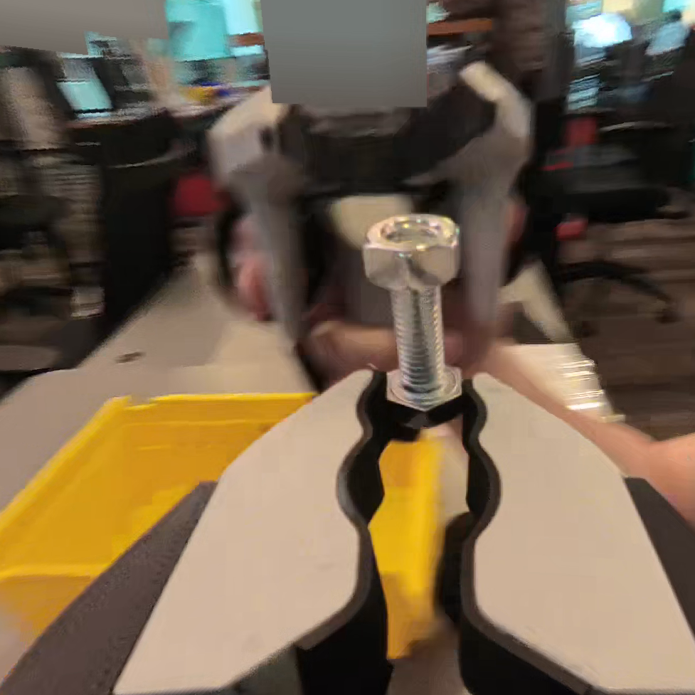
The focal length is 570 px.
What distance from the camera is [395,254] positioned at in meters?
0.102

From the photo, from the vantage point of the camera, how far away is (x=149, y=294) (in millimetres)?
1439

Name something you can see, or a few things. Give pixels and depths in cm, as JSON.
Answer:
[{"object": "yellow bin", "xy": [102, 489], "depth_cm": 52.0}, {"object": "silver bolt", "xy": [417, 326], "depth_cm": 11.3}, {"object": "hex nut", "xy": [412, 246], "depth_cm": 10.2}]

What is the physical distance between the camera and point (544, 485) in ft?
0.286

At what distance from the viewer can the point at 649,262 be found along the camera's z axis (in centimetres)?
299.2

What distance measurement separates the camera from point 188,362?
0.934 metres

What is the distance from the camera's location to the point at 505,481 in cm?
8.9

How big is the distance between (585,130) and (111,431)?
8.359 feet

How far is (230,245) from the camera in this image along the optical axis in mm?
200

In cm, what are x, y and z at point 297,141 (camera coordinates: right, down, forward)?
(-0.9, -4.0, 12.2)

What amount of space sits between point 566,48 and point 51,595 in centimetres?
190.9

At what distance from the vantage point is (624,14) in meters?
5.015

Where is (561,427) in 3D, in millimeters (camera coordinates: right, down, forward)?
(40, 15, 101)

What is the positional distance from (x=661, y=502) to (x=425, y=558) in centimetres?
34.1
